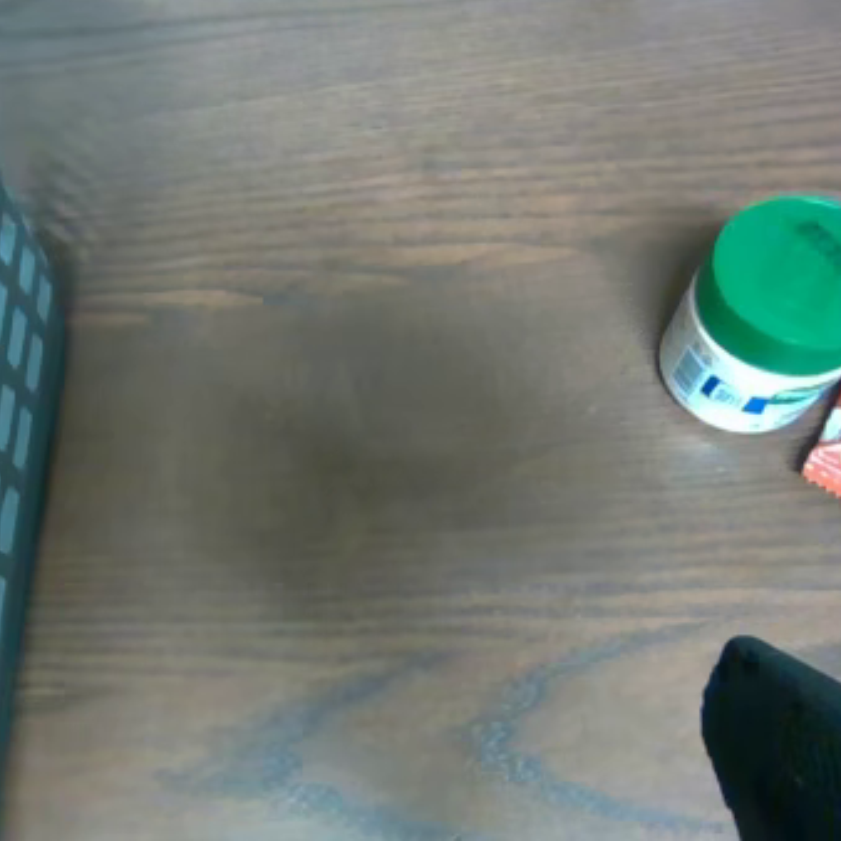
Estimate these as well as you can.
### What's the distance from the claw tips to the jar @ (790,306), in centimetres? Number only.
26.6

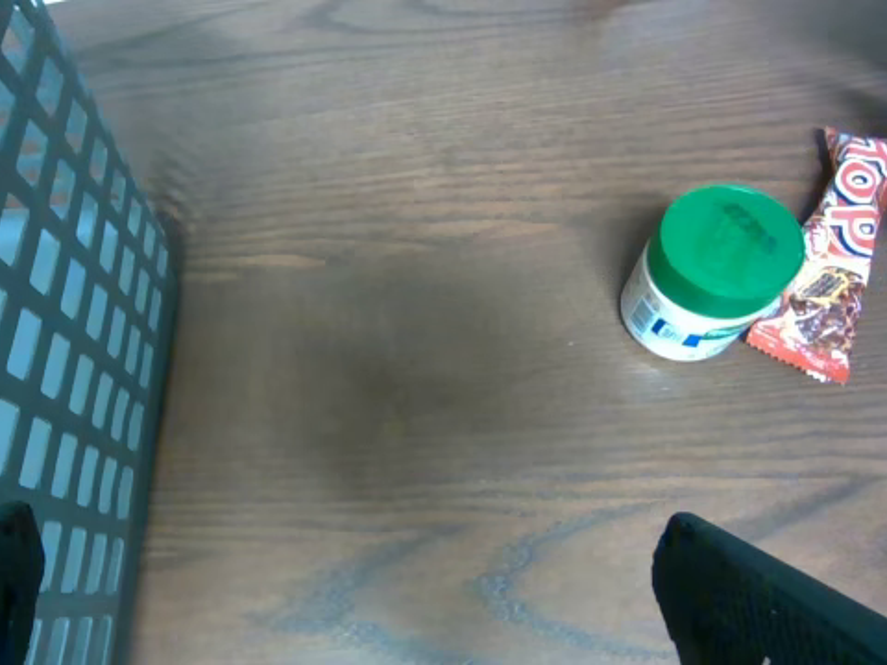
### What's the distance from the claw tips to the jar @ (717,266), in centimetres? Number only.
26.6

